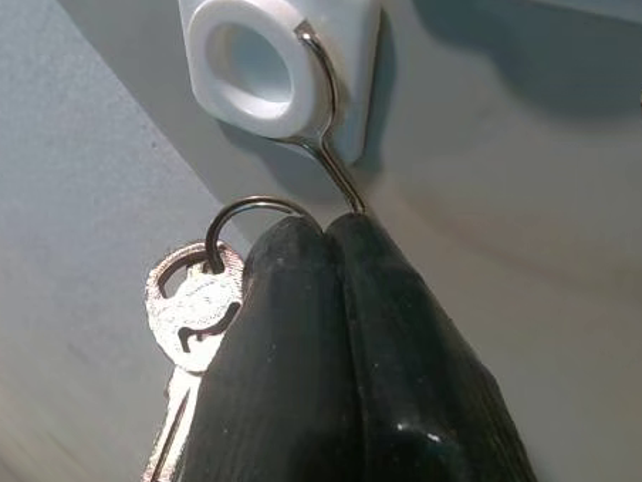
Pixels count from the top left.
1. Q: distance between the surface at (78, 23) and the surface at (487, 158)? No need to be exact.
Approx. 11 centimeters.
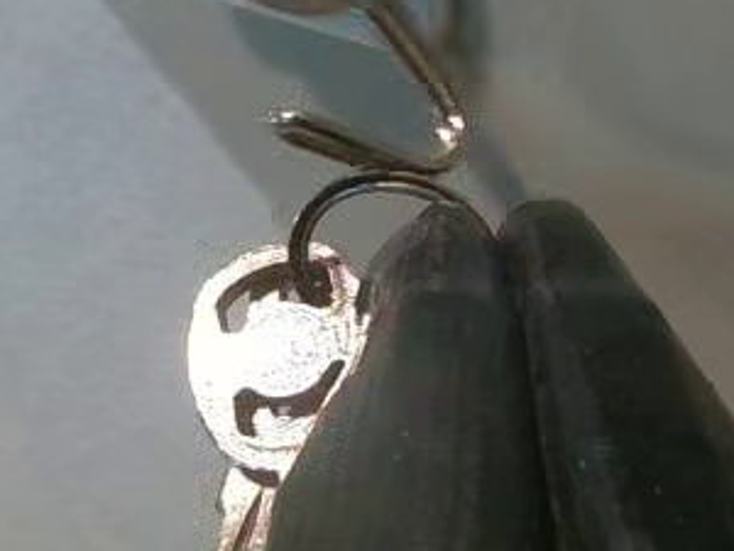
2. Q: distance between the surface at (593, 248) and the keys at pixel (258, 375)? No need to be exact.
Approx. 4 centimeters.
